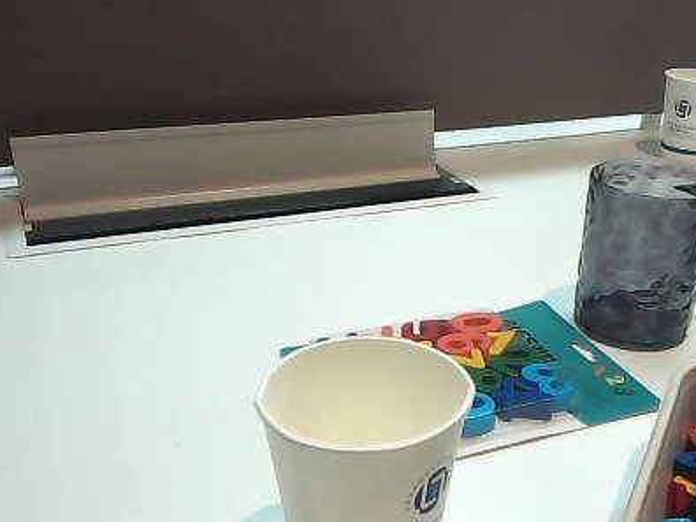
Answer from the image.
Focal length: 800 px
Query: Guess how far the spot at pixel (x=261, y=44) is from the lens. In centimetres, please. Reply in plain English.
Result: 73.5 centimeters, roughly.
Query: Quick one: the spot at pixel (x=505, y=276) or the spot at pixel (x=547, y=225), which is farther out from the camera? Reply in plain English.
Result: The spot at pixel (x=547, y=225) lies farther out.
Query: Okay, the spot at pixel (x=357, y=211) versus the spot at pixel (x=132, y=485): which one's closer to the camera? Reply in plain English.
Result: It looks like the spot at pixel (x=132, y=485) is nearer.
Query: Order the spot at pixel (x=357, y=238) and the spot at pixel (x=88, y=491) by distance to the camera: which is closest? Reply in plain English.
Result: It looks like the spot at pixel (x=88, y=491) is nearer.
